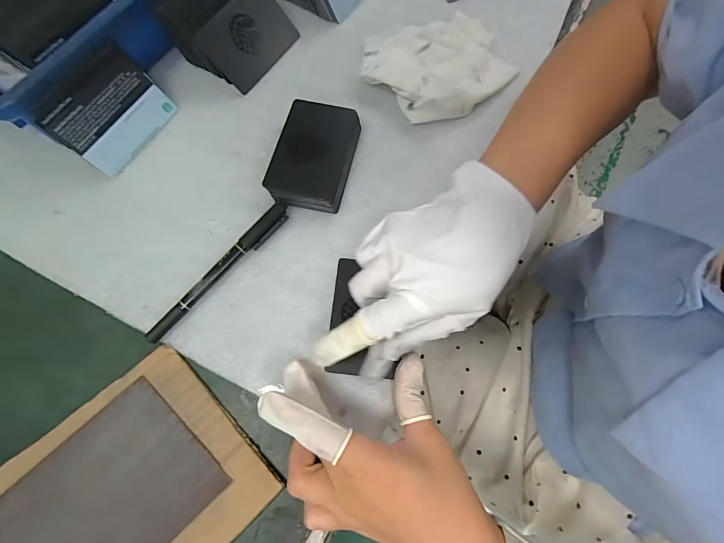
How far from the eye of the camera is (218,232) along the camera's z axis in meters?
0.297

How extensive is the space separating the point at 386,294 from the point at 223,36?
0.269m

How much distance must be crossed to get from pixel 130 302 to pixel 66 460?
10.7 cm

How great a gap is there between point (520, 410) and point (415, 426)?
0.593ft

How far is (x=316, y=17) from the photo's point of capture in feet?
1.190

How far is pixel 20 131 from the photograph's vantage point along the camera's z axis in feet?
1.044

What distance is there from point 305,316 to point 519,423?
0.239 metres

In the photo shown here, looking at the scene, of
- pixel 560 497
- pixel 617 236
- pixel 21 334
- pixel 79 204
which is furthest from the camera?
pixel 560 497

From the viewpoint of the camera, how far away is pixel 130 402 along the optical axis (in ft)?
0.828

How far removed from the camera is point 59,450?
0.242 metres

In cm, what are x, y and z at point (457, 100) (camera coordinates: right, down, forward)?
(7.9, -14.1, 30.7)

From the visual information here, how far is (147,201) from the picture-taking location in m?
0.306

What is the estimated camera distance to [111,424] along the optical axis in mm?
248

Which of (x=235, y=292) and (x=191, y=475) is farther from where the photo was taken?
(x=235, y=292)

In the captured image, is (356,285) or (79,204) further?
(79,204)

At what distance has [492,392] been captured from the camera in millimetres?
381

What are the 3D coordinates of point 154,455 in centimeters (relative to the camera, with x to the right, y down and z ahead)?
(-13.5, 12.0, 24.1)

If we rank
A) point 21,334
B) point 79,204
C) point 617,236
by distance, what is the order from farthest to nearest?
point 79,204
point 21,334
point 617,236

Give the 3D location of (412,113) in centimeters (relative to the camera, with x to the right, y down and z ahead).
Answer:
(4.3, -13.4, 31.5)

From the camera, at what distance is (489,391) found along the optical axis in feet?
1.255

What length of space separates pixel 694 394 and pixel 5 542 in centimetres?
38.2

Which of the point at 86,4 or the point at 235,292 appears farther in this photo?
the point at 86,4

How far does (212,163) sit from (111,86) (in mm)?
95
